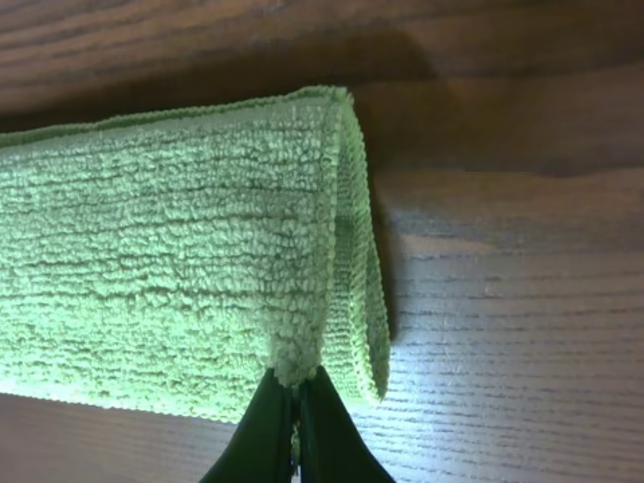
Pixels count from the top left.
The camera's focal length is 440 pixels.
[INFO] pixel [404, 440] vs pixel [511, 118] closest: pixel [511, 118]
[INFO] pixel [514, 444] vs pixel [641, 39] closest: pixel [641, 39]
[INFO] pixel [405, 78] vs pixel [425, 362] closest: pixel [405, 78]
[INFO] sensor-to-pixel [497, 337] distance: 13.8 cm
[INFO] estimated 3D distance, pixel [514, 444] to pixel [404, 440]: 3.6 cm
